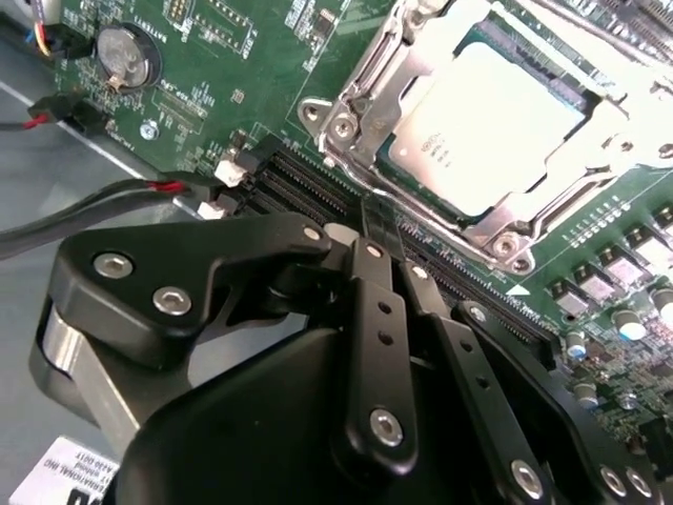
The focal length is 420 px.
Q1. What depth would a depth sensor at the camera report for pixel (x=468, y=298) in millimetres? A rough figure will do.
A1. 168 millimeters

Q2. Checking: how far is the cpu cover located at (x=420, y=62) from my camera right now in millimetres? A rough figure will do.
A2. 119 millimeters

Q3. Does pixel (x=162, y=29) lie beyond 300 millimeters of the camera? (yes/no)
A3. no

